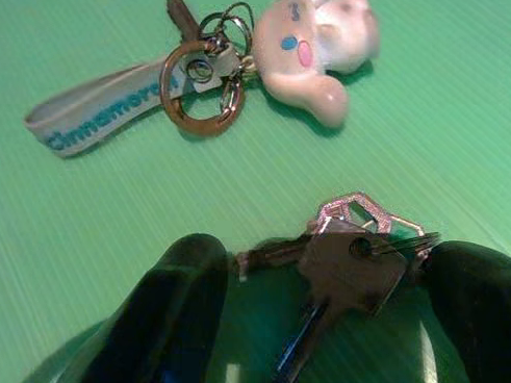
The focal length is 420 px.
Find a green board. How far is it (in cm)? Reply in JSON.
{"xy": [478, 132], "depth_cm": 13.4}
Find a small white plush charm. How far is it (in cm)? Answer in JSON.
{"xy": [309, 33], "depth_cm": 12.6}
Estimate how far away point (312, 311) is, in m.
0.109
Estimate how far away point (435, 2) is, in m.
0.156
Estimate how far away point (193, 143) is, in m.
0.146
